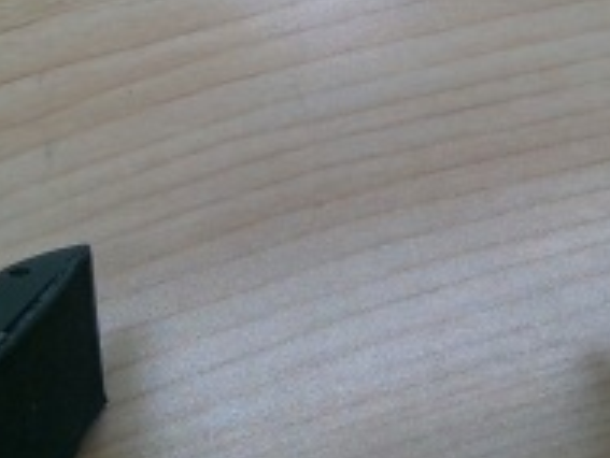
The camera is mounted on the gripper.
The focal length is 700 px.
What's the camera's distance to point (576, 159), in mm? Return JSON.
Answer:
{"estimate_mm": 123}
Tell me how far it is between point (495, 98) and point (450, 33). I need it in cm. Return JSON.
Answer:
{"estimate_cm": 1.8}
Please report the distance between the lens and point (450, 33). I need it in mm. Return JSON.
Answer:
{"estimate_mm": 138}
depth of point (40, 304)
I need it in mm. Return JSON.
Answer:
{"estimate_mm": 76}
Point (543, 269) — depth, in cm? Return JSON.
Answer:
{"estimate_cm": 11.3}
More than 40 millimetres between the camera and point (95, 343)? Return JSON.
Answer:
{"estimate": true}
